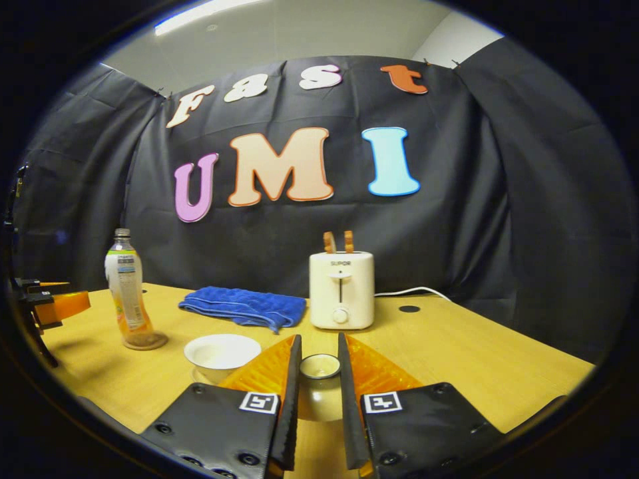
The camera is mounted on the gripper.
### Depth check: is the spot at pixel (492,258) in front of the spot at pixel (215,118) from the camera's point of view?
yes

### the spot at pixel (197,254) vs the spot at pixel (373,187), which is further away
the spot at pixel (197,254)

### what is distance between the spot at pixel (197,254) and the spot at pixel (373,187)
about 790 millimeters

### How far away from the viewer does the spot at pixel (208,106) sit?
about 843 millimeters

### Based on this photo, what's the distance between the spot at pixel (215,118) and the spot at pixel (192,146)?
about 194 millimeters

